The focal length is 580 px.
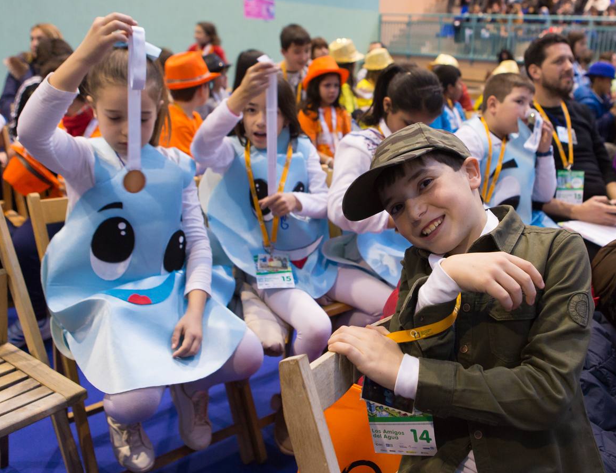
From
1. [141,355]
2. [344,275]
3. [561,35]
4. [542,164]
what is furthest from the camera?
[561,35]

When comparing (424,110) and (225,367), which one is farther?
(424,110)

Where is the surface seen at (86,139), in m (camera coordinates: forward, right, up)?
(1.76, -0.68, 0.30)

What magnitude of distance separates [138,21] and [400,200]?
309 inches

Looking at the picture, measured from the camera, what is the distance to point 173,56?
3656mm

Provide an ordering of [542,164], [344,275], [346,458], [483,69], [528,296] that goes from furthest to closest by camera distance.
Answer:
[483,69]
[542,164]
[344,275]
[346,458]
[528,296]

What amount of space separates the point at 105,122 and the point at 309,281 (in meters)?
0.91

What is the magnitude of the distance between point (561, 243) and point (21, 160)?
2327 mm

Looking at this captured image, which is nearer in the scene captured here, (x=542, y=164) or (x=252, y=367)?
(x=252, y=367)

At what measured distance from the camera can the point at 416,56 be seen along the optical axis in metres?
13.7

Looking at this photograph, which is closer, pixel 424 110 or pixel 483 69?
pixel 424 110

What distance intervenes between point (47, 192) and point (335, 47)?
4.08m

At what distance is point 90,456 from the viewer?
1.70 metres

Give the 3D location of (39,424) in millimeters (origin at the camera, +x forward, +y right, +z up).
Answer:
(2318, -1081, -754)

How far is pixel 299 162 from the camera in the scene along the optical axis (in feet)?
7.56

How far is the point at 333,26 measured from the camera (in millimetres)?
12112

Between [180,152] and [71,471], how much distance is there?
1040mm

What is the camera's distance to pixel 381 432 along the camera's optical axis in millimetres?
1048

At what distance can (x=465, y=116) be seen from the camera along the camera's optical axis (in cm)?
582

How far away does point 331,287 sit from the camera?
7.23 feet

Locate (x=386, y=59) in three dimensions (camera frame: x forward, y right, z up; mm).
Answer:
(6021, 816, 1852)

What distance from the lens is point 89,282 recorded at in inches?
68.6

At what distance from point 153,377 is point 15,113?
210cm
